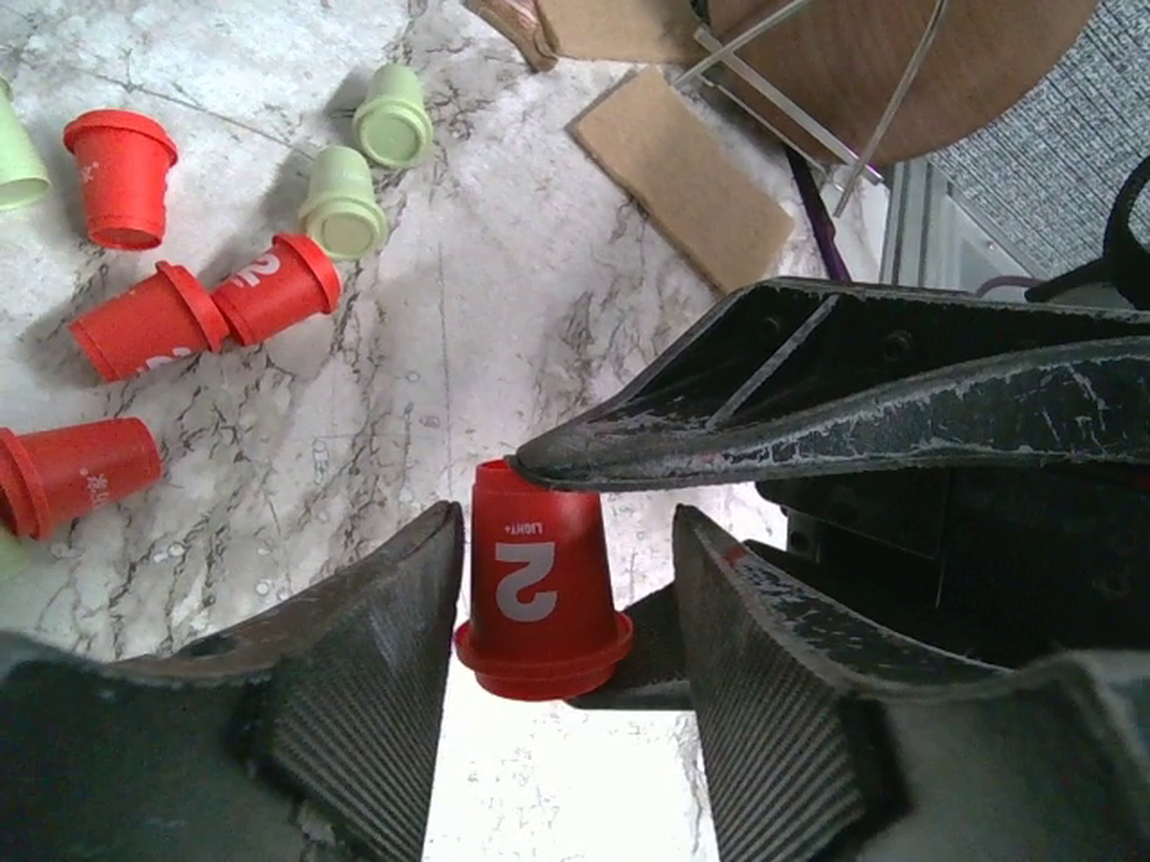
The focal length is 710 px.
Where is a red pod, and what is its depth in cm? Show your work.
Location: (61, 474)
Opposite edges: (74, 426), (83, 514)
Span in the image = sqrt((83 - 74)^2 + (514 - 426)^2) = 88 px
Physical span: about 2.8 cm
Depth = focal length * physical span / span in the image = 710 * 2.8 / 88 = 22.6 cm
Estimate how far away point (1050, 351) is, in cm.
11.1
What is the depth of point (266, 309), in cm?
26.5
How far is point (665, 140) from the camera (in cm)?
45.1
